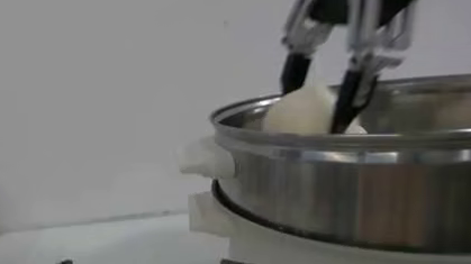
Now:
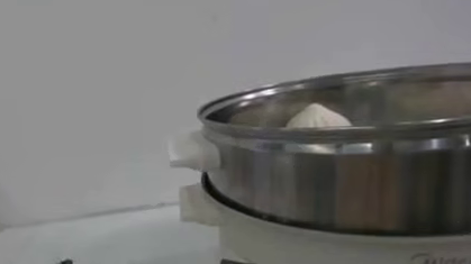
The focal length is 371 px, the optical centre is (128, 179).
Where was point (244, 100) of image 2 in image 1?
[259, 106]
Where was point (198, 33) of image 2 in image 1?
[208, 38]
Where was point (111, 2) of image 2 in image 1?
[121, 5]
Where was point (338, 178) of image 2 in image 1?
[365, 188]
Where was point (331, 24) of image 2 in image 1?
[344, 32]
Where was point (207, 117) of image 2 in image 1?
[220, 122]
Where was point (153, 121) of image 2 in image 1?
[160, 127]
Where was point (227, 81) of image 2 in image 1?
[237, 88]
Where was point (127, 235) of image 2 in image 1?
[130, 243]
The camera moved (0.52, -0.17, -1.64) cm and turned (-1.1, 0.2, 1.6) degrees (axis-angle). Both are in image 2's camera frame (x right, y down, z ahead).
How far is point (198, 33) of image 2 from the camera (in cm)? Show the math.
Same point in image 1: (208, 38)
Lens distortion: small
Corrected for the turn = (208, 38) rotated by (1.1, -0.2, -1.6) degrees = (203, 28)
Parallax in x = 203 − 198 = 5 px, too small to triangulate
Depth ≈ 62.0 cm
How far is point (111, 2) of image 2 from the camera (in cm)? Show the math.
Same point in image 1: (121, 5)
Lens distortion: small
Corrected for the turn = (121, 5) rotated by (1.1, -0.2, -1.6) degrees = (115, -4)
Parallax in y = -4 − 2 = -6 px, too small to triangulate
Depth ≈ 61.1 cm
